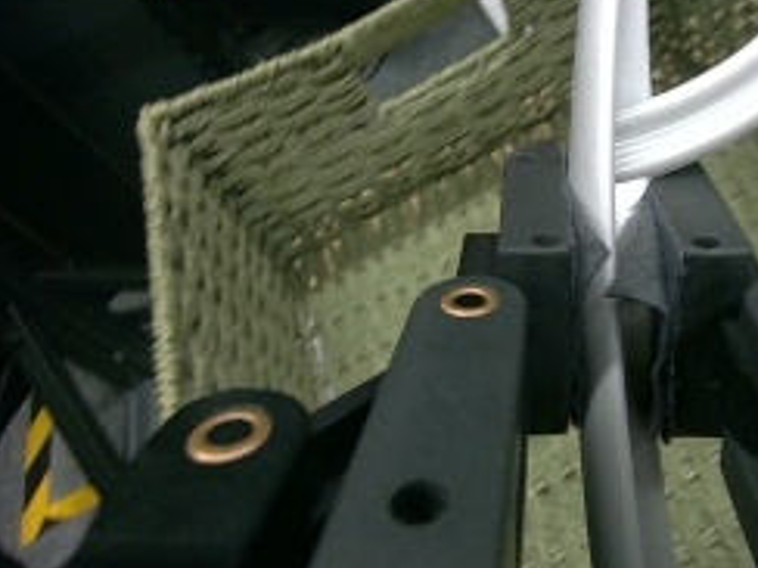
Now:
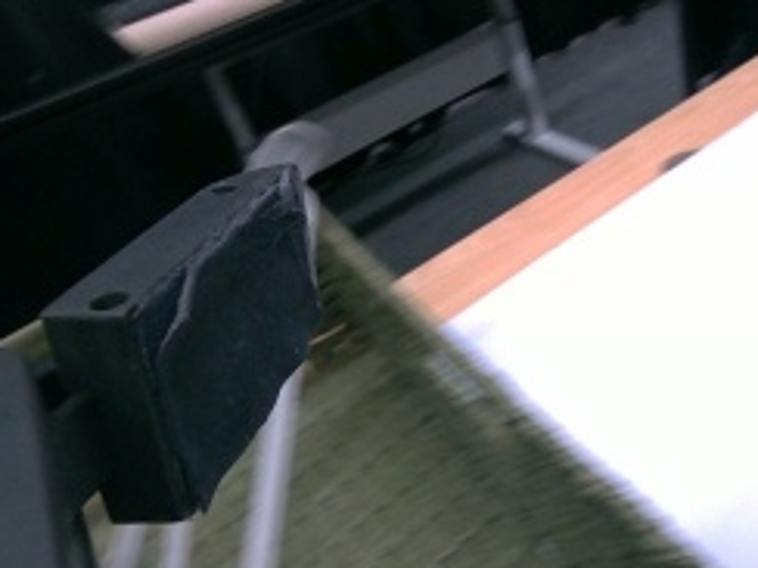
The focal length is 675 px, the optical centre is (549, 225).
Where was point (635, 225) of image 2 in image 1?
out of view
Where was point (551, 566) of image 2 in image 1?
out of view
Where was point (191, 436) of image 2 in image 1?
on the gripper
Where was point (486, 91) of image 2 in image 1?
out of view
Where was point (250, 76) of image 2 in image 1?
out of view
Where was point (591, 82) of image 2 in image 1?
out of view
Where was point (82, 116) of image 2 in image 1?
out of view
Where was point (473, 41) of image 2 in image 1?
out of view
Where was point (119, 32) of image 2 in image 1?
out of view
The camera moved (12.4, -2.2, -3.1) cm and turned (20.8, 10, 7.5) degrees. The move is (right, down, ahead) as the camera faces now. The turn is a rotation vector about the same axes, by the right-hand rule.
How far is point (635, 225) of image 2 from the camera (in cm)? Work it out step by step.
Match in image 1: out of view, so can't triangulate
Depth by eye ≈ 47.6 cm
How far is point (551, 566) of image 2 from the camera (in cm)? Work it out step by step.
Match in image 1: out of view, so can't triangulate
Depth by eye ≈ 28.1 cm
